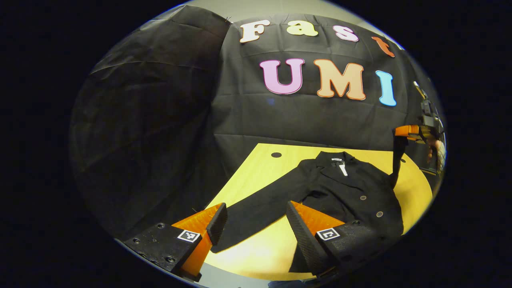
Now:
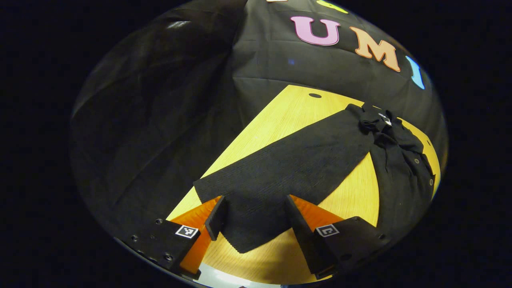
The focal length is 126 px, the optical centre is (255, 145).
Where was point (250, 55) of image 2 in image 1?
[226, 111]
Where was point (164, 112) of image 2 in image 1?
[161, 172]
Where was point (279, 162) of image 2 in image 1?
[232, 218]
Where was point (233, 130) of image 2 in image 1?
[218, 180]
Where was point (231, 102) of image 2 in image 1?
[214, 156]
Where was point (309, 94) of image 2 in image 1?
[272, 154]
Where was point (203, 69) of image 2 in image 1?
[188, 133]
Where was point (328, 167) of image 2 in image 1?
[261, 221]
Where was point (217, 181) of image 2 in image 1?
hidden
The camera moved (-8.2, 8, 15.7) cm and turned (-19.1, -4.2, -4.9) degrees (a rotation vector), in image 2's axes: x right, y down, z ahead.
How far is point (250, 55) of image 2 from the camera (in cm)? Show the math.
Match in image 1: (226, 111)
Lens distortion: too large to triangulate
Depth ≈ 59.9 cm
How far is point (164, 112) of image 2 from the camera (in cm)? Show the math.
Match in image 1: (161, 172)
Lens distortion: too large to triangulate
Depth ≈ 36.2 cm
